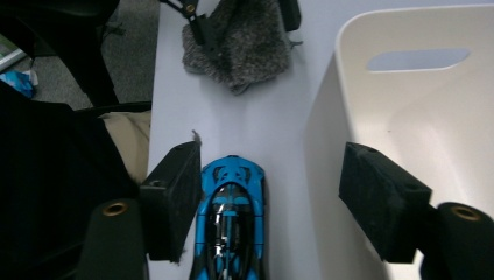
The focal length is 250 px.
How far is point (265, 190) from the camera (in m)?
0.268
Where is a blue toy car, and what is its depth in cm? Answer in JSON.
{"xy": [228, 252], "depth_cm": 21.6}
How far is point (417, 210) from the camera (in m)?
0.068
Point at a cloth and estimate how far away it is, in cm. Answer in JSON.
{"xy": [246, 21], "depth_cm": 27.8}
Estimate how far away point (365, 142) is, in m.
0.290
